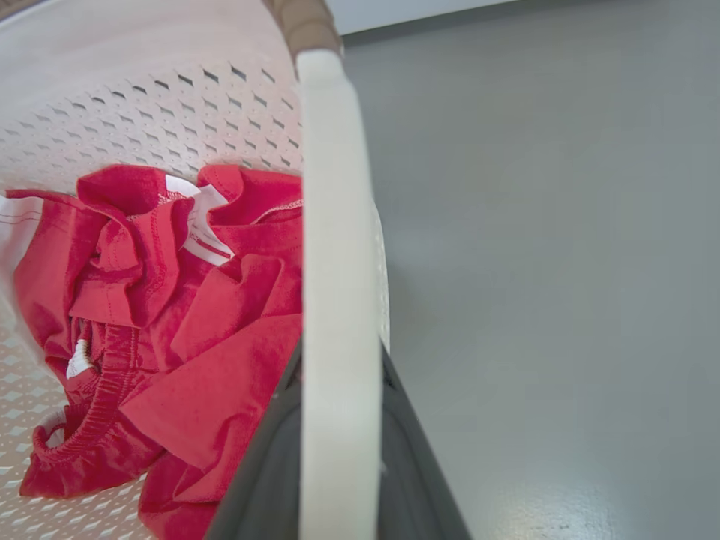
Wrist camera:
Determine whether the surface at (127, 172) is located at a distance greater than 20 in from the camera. No
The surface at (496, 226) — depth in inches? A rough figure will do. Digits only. 7
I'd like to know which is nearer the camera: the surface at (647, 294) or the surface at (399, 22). surface at (647, 294)
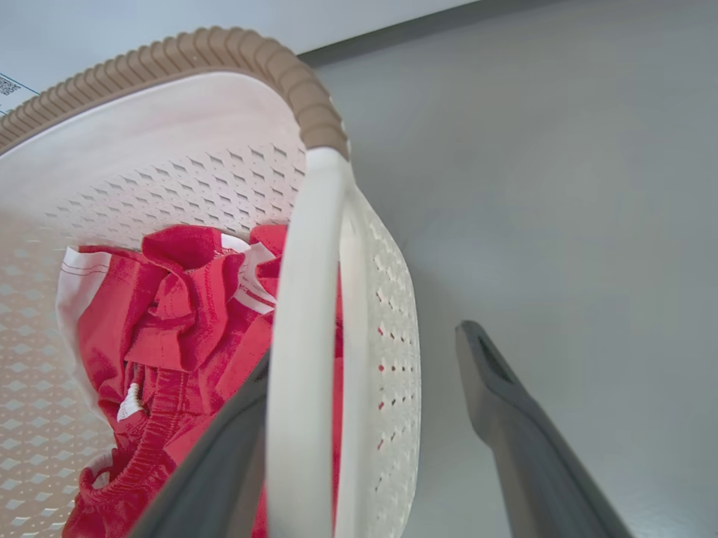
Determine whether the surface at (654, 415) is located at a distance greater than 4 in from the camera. Yes
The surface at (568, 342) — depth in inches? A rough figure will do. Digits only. 6
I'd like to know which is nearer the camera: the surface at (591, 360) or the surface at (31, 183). surface at (591, 360)
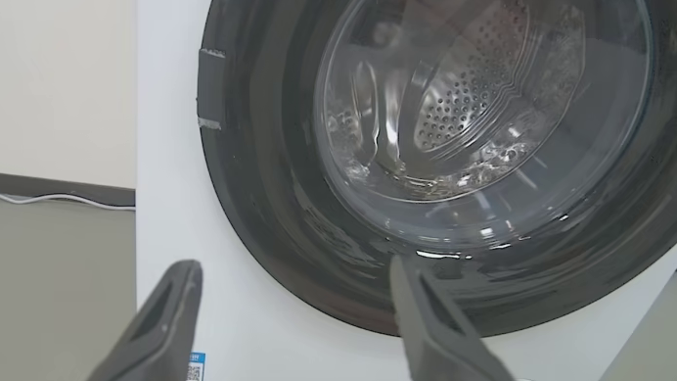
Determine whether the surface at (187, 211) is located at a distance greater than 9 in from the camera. Yes
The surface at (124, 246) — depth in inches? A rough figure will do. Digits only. 38
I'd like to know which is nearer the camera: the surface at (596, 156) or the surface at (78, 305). surface at (596, 156)
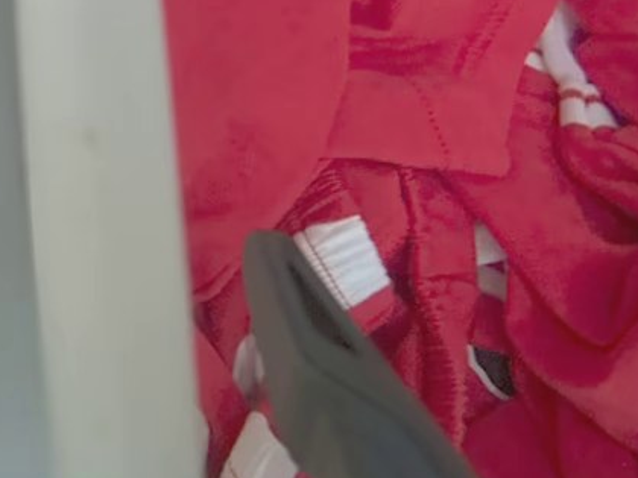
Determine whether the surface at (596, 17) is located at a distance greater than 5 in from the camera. Yes
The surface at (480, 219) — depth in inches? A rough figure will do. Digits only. 8
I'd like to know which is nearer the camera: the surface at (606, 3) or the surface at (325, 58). surface at (325, 58)
